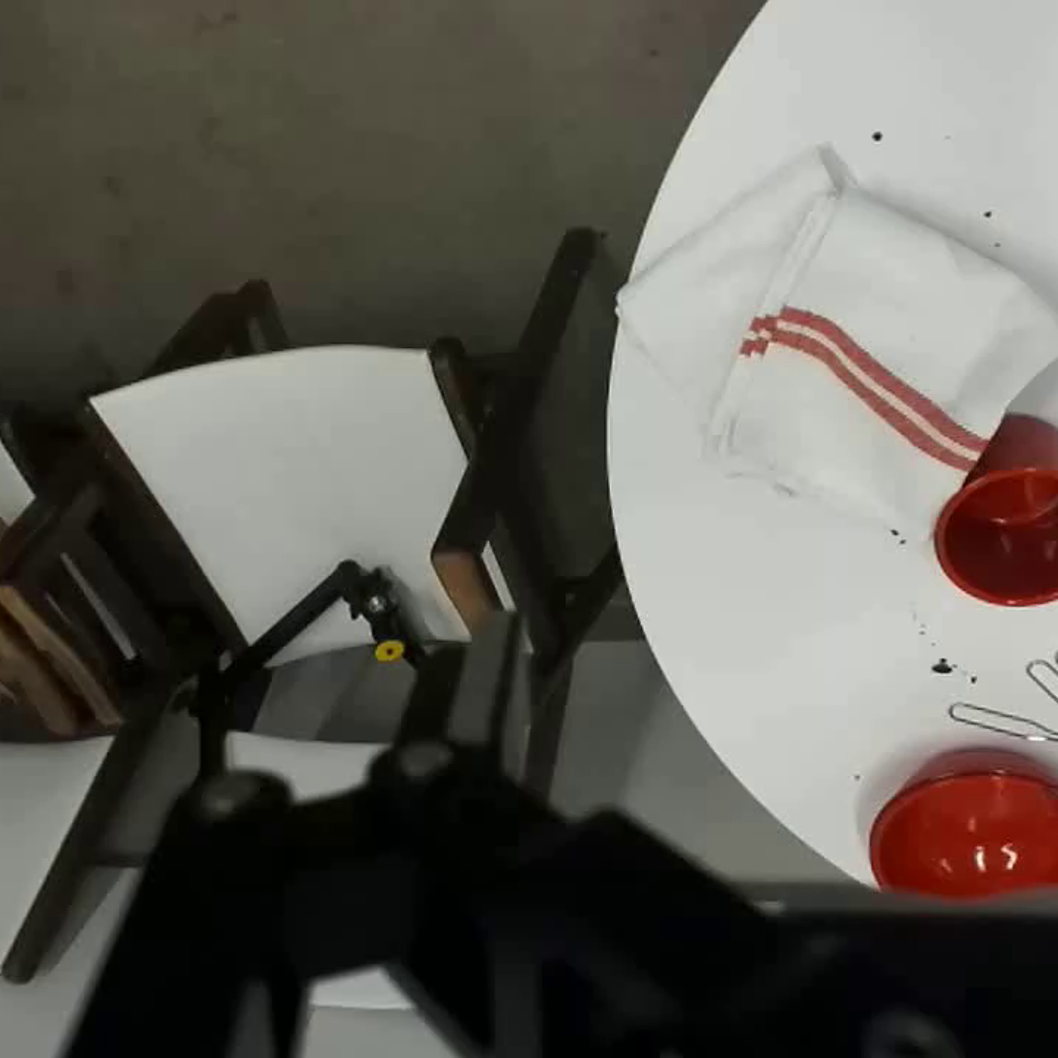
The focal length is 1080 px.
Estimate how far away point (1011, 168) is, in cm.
57.2
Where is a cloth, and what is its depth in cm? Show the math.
Position in the image: (864, 337)
Edges: (678, 238), (982, 452)
Apparent size = √((982 - 678)² + (452 - 238)²) = 372 px
Real size ≈ 21.0 cm
Depth = focal length · real size / apparent size = 1080 · 21.0 / 372 = 61.0 cm
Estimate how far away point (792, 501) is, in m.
0.714
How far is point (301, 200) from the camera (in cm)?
152.5
